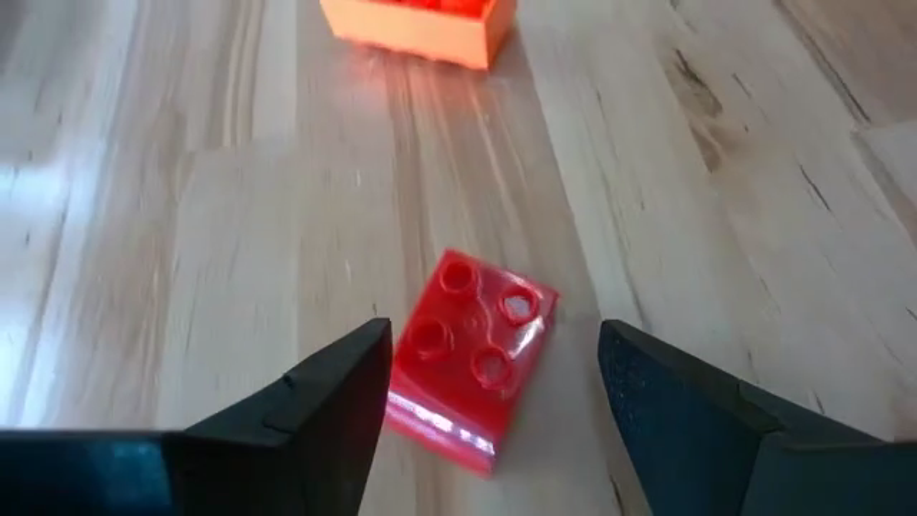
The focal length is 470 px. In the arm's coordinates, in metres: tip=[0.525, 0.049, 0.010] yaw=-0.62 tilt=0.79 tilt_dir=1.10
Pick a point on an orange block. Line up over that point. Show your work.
Orange block: at (450, 30)
Where the gripper would land: (505, 344)
Offset right in the image ≈ -0.015 m
Offset up in the image ≈ 0.110 m
Image right, in the arm's axes = (cos(yaw), sin(yaw)) = (cos(-0.62), sin(-0.62)) = (0.814, -0.581)
Image up, in the arm's axes = (-sin(yaw), cos(yaw)) = (0.581, 0.814)
Move = offset right × image right + offset up × image up = -0.015 × (0.814, -0.581) + 0.110 × (0.581, 0.814) = (0.052, 0.098) m
Goal = tip + move = (0.525, 0.049) + (0.052, 0.098) = (0.577, 0.147) m
Length of the move = √(0.052² + 0.098²) = 0.111 m
Lined up before moving (within 0.02 m)? 0.111 ≥ 0.02, so no
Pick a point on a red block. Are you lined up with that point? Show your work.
Red block: at (482, 317)
Where the gripper would land: (505, 344)
Offset right in the image ≈ -0.005 m
Offset up in the image ≈ 0.006 m
Image right, in the arm's axes = (cos(yaw), sin(yaw)) = (cos(-0.62), sin(-0.62)) = (0.814, -0.581)
Image up, in the arm's axes = (-sin(yaw), cos(yaw)) = (0.581, 0.814)
Move = offset right × image right + offset up × image up = -0.005 × (0.814, -0.581) + 0.006 × (0.581, 0.814) = (-0.001, 0.008) m
Goal = tip + move = (0.525, 0.049) + (-0.001, 0.008) = (0.524, 0.057) m
Length of the move = √((-0.001)² + 0.008²) = 0.008 m
Lined up (within 0.02 m)? 0.008 < 0.02, so yes
